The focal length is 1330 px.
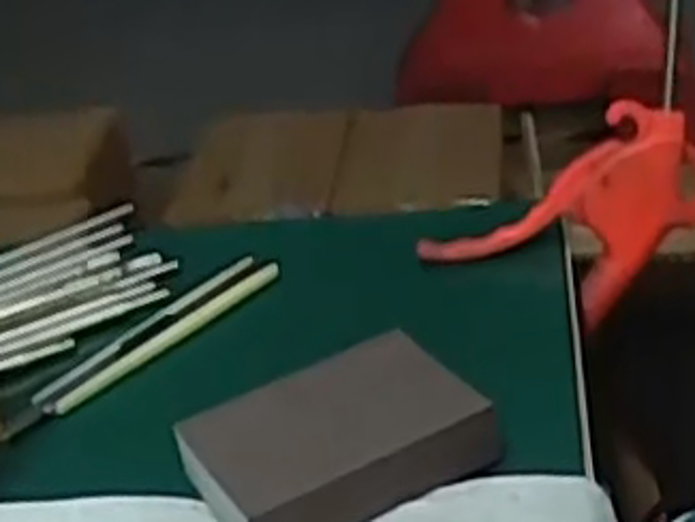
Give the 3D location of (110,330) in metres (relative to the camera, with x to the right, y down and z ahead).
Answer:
(-0.106, 0.031, 0.595)

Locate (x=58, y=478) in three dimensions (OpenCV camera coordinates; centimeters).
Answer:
(-10.9, 8.2, 50.2)

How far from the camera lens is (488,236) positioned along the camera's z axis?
23.14 inches

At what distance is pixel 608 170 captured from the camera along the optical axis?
563 mm

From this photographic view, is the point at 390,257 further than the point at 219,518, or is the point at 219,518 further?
the point at 390,257

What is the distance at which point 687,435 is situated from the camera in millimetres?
799

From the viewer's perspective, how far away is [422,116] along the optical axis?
56.09 inches

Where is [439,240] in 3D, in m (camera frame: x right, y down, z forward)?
(0.041, -0.009, 0.592)

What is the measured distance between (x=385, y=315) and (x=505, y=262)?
0.199 ft

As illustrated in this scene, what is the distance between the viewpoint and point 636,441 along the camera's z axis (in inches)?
31.35

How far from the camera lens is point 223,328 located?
58.5cm

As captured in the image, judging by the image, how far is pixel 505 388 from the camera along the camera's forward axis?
23.66 inches

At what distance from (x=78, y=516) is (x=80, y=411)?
8.0 cm

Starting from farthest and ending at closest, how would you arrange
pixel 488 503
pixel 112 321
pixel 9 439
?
1. pixel 112 321
2. pixel 9 439
3. pixel 488 503

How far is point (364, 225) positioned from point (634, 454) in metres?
0.273

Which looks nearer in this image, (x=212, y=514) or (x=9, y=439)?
(x=212, y=514)

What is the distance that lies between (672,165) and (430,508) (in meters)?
0.198

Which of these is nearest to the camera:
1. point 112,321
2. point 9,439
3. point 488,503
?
point 488,503

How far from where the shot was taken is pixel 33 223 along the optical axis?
1.366 m

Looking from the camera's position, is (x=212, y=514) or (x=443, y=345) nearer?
(x=212, y=514)

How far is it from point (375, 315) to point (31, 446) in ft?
0.545

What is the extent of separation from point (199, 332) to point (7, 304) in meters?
0.098

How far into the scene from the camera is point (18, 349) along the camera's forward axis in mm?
589
